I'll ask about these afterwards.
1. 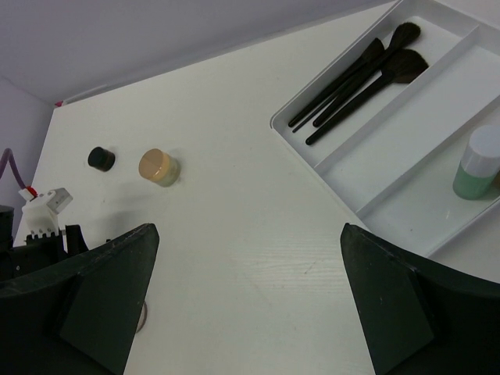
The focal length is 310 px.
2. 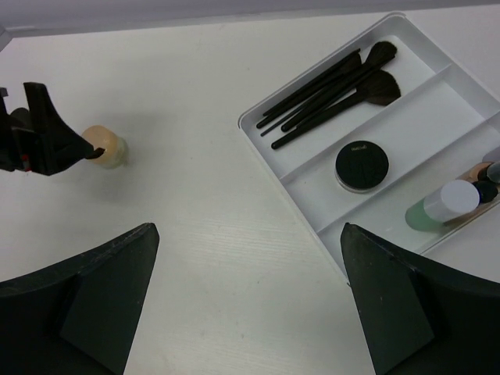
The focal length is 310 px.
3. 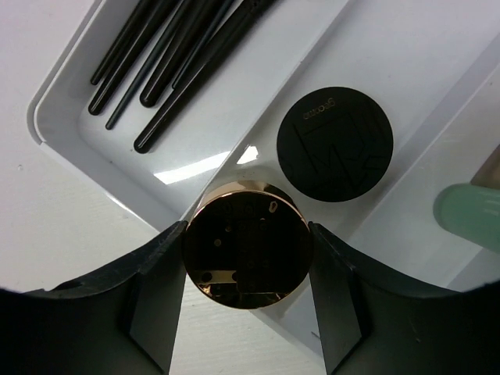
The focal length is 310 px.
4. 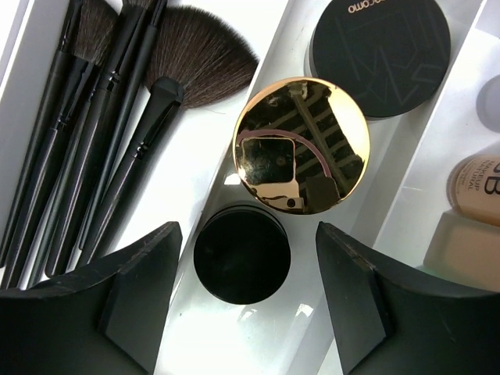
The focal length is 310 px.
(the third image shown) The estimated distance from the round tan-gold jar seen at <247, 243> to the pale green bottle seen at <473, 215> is 0.12 m.
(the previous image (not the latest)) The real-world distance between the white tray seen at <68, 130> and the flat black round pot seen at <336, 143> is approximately 0.16 m.
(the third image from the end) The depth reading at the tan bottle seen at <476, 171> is 0.32 m.
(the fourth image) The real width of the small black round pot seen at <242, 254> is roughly 0.04 m.
